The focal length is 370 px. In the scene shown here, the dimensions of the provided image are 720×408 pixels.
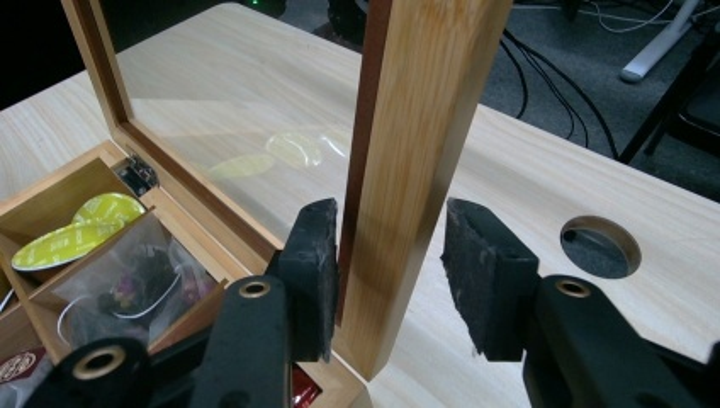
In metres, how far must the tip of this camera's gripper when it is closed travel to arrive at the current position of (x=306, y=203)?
0.19

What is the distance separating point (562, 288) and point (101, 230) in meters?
0.23

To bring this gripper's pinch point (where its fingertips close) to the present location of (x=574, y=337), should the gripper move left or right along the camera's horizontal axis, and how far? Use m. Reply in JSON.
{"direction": "right", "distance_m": 0.023}

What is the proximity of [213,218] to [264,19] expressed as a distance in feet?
1.30

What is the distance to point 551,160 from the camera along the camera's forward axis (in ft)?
0.99

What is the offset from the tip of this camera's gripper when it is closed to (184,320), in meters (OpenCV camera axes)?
(-0.086, 0.045, 0.051)

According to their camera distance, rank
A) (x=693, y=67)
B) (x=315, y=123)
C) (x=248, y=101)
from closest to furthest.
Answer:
1. (x=315, y=123)
2. (x=248, y=101)
3. (x=693, y=67)

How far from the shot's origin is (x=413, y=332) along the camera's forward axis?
0.23 meters

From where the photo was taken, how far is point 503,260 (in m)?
0.07

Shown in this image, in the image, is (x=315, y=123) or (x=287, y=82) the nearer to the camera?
(x=315, y=123)

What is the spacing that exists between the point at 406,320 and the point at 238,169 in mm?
192

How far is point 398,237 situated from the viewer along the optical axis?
0.270ft

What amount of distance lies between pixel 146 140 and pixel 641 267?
0.32 metres

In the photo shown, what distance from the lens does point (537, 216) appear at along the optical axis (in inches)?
10.62

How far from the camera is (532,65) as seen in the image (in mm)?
1416

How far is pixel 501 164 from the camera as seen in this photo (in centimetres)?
30.3

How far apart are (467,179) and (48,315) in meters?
0.27

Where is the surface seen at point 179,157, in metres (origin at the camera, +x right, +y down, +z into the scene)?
(-0.099, -0.025, 0.203)

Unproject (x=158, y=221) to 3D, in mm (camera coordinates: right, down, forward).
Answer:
(-109, 10, 199)

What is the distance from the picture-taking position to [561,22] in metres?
1.58

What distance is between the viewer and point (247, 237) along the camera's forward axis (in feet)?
0.55

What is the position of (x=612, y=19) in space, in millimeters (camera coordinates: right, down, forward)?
(1085, -788, 1570)

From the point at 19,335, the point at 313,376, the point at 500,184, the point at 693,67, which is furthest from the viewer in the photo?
the point at 693,67

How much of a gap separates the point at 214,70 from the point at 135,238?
0.29m

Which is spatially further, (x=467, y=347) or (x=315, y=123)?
(x=315, y=123)

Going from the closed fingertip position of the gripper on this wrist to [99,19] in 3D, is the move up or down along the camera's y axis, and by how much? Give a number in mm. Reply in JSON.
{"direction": "up", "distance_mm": 102}

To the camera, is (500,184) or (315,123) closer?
(500,184)
